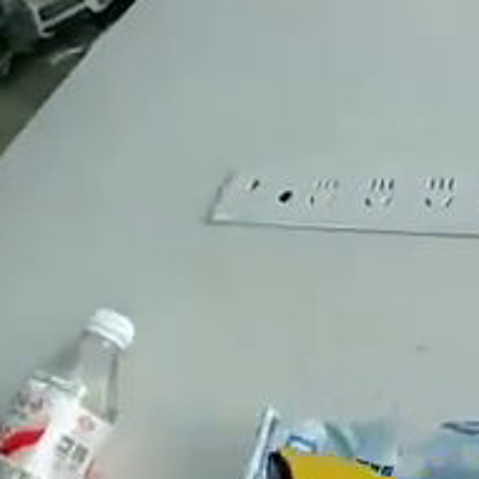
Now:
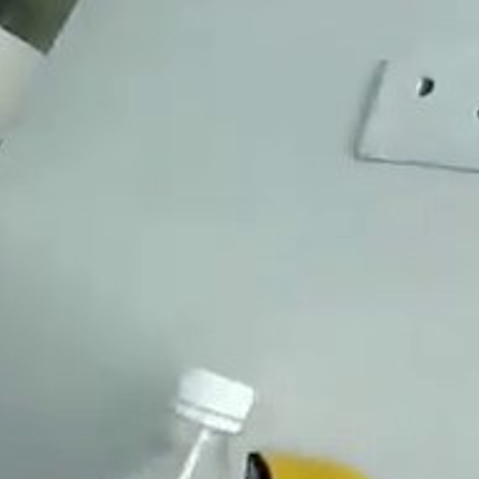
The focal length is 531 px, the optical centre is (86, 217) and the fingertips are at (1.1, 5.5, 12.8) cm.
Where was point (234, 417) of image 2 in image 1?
[123, 337]
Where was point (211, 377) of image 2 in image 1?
[110, 313]
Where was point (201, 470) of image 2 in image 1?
[102, 360]
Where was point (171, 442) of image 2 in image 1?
[86, 345]
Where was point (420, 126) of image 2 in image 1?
[248, 205]
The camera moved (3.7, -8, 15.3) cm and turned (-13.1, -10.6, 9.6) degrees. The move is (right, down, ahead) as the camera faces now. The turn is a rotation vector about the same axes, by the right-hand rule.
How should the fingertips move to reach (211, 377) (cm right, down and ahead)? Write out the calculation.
Same point in image 1: (110, 313)
Lens distortion: large, but it mostly cancels out here
Without the rotation = (110, 313) rotated by (13.1, 10.6, -9.6) degrees = (215, 178)
Shift in y = 178 - 377 = -199 px
Pixels from centre = 178 - 217 = -39 px
Depth = (focal length * move down - pixels from centre * move ahead) / shift = (531 * (-8) - (-39) * 15.3) / (-199) = (-4248 - (-596.7)) / (-199) = -3651.3 / (-199) = 18.3 cm
Right of the camera ≈ 4.6 cm
Down from the camera ≈ 5.8 cm
From the fingertips = (right, down, depth) - fingertips = (4.6, 5.8, 18.3) - (1.1, 5.5, 12.8) = (3.5, 0.3, 5.5) cm
Would the fingertips close on that exact spot? no
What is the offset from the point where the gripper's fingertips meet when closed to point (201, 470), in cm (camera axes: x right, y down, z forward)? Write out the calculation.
Same point in image 1: (102, 360)
Lens distortion: too large to triangulate
Estimated depth ≈ 16.4 cm
Right of the camera ≈ 4.0 cm
Down from the camera ≈ 8.7 cm
From the fingertips = (right, down, depth) - fingertips = (4.0, 8.7, 16.4) - (1.1, 5.5, 12.8) = (2.9, 3.2, 3.6) cm
Would the fingertips close on that exact spot? no
